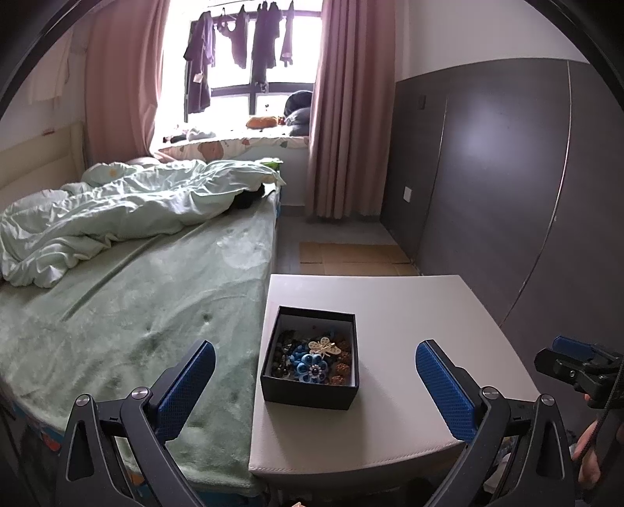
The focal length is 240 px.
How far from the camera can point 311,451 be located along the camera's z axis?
0.671 feet

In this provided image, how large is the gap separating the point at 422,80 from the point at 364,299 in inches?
56.14

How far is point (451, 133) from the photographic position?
2.843ft

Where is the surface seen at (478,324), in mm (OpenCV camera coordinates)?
(311, 100, 369)

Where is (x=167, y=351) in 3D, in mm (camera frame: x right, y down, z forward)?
(-216, 119, 294)

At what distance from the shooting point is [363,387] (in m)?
0.281

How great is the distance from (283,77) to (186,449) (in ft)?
9.340

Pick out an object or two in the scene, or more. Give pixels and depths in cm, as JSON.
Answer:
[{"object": "black open box", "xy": [272, 383], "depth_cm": 22.9}, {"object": "dark wardrobe wall", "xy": [507, 175], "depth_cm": 59.6}, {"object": "white table", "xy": [410, 312], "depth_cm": 40.3}, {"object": "bed", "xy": [136, 304], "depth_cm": 35.8}, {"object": "cream dragonfly brooch", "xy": [325, 348], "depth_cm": 28.9}, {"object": "rumpled quilt", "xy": [116, 206], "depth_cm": 54.6}]

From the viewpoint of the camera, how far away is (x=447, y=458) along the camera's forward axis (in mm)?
217

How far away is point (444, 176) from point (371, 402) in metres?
1.116

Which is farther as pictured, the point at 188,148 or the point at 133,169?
the point at 188,148

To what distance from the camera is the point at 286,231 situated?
1.656 m

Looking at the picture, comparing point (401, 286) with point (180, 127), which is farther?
point (180, 127)

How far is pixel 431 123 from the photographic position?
1.010 meters

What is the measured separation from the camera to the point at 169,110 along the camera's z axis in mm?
1708

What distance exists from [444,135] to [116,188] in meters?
1.586

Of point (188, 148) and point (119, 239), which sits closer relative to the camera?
point (119, 239)

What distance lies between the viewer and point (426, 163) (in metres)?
1.140
